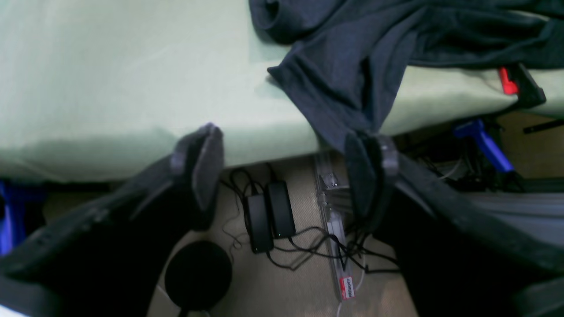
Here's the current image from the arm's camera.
Relative to the camera, the spot at [306, 17] sits at a depth of 19.0 centimeters.
When the spot at [380, 189] and the spot at [39, 125] are compared by distance to the camera, the closer is the spot at [380, 189].
From where the picture was taken, the spot at [82, 133] is about 16.2 centimeters away.
The spot at [185, 71] appears at a camera distance of 17.7 centimeters.
The spot at [192, 80] sits 17.7 centimeters from the camera.
Taking depth into account, the spot at [306, 17] and the spot at [82, 133] are 18.4 centimeters apart.
The estimated depth of the spot at [298, 41] from the camera is 19.1 centimeters.
